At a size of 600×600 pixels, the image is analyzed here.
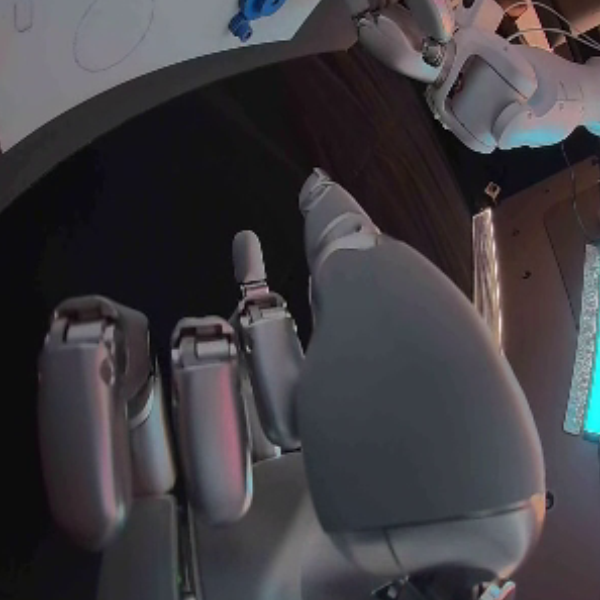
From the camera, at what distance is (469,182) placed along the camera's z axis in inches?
92.86

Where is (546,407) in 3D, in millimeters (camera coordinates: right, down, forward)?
(1273, 467, 1014)

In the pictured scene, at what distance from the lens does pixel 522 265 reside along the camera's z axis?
1.64 m

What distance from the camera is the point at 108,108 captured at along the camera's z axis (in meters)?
0.20

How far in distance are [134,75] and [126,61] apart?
0.079 feet

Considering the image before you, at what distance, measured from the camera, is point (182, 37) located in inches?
7.74

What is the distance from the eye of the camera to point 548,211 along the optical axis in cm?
165.3

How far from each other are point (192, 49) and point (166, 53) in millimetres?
35

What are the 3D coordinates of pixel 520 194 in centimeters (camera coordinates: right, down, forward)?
(217.7, -83.7, 206.9)

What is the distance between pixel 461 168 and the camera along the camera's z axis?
2.34 metres

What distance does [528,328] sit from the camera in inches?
52.95

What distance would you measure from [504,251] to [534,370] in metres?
1.04

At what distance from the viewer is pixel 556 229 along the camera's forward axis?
4.926 feet

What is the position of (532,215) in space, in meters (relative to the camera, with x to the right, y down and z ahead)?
(2.040, -0.597, 1.805)

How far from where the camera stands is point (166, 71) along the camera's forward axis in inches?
9.01
